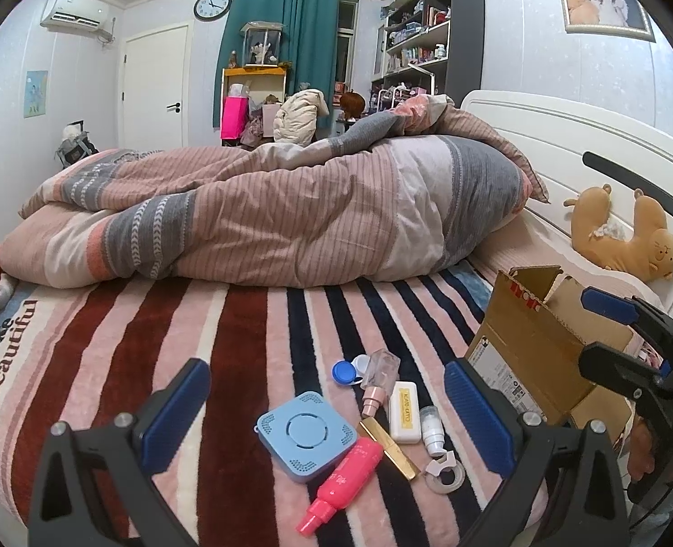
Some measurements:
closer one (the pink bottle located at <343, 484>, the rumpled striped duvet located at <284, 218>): The pink bottle
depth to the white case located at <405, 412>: 0.281 m
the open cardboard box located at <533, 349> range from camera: 0.208 m
